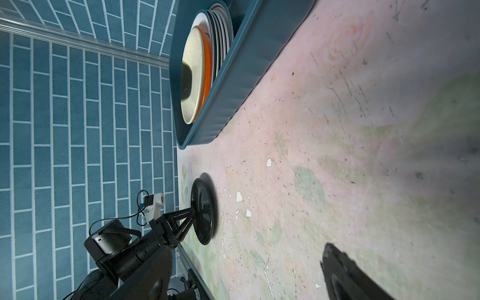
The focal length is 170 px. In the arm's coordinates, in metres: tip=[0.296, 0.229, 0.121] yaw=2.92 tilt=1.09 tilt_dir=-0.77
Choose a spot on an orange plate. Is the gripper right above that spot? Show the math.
Orange plate: at (207, 65)
Spot straight below the gripper: (345, 217)
Gap right in the picture ≈ -0.166 m
Gap up in the picture ≈ 0.184 m
Picture right, in the arm's axes = (cos(yaw), sin(yaw)) = (cos(2.92), sin(2.92)) = (-0.976, 0.220)
Picture up, in the arm's axes = (-sin(yaw), cos(yaw)) = (-0.220, -0.976)
Move = gap right × picture right + gap up × picture up = -0.166 × (-0.976, 0.220) + 0.184 × (-0.220, -0.976) = (0.122, -0.216) m
New position = tip + move = (0.296, 0.229) + (0.122, -0.216) = (0.418, 0.013) m
Distance to move = √(0.122² + (-0.216)²) = 0.248 m
Lined up (within 0.02 m)? 0.248 ≥ 0.02, so no
